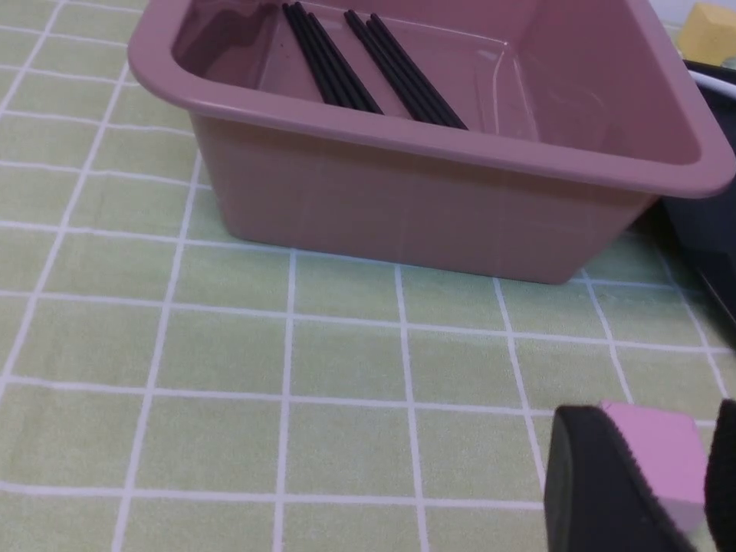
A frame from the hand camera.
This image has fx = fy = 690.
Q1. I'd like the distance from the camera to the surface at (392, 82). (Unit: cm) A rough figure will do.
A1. Somewhere near 43 centimetres.

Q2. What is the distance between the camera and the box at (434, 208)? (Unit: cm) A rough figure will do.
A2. It's about 29 centimetres away.

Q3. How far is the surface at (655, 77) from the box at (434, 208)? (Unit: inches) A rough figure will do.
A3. Around 5 inches.

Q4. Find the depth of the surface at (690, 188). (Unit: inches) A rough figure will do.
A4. I'd say 10 inches.

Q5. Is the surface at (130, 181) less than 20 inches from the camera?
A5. Yes.

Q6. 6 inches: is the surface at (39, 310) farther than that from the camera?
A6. Yes.

